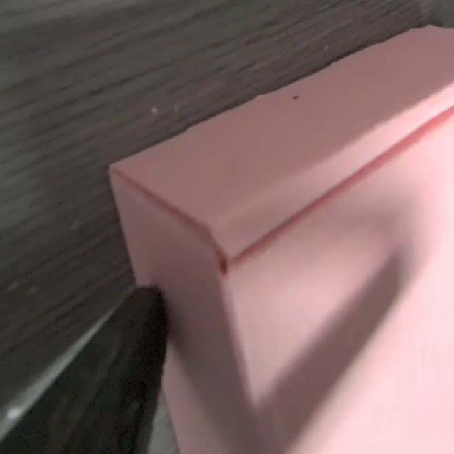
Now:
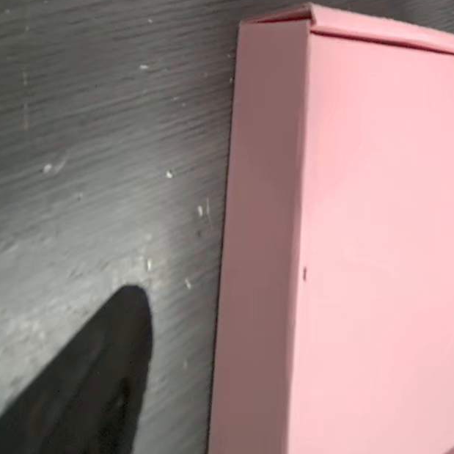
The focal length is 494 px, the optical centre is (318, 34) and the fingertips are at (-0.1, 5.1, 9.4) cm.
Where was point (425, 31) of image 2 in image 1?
[433, 104]
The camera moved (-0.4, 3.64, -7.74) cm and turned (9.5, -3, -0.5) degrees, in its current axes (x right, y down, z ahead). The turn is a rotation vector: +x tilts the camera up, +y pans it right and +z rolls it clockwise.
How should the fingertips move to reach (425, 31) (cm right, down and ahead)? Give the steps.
Match in image 1: (433, 104)
Lens distortion: small
With the camera's turn undone = (433, 104) rotated by (-9.5, 3, 0.5) degrees = (465, 193)
Parallax in y = 193 - 31 = 162 px
Pixels from centre = 193 - 34 = 159 px
Depth = (focal length · move down - pixels from centre · move ahead) / parallax = (494 · 3.64 - 159 · (-7.74)) / 162 = (1798.16 - (-1230.66)) / 162 = 3028.82 / 162 = 18.7 cm
Right of the camera = (x - centre x) · depth / focal length = (425 - 318) · 18.7 / 494 = 4.1 cm
Down from the camera = (y - centre y) · depth / focal length = (31 - 34) · 18.7 / 494 = -0.1 cm
Offset = (right, down, depth) - fingertips = (4.1, -0.1, 18.7) - (-0.1, 5.1, 9.4) = (4.2, -5.2, 9.3) cm
Between the fingers? no
